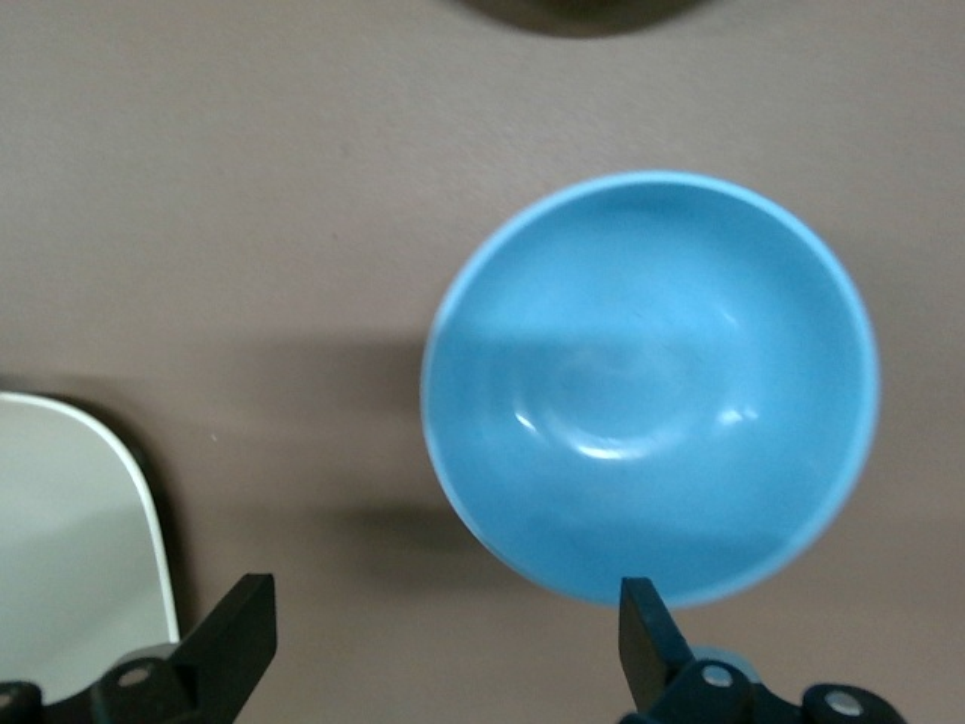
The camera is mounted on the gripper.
How far left/right must the TCP travel to sit in line with the blue bowl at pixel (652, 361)?
[1] right by 72 mm [2] left by 72 mm
1
From the camera, how far is the blue bowl?
[1] 220 mm [2] 392 mm
1
Up or down from the gripper's aim in the wrist cam: how far to the blue bowl?
[1] up by 60 mm [2] down by 60 mm
1
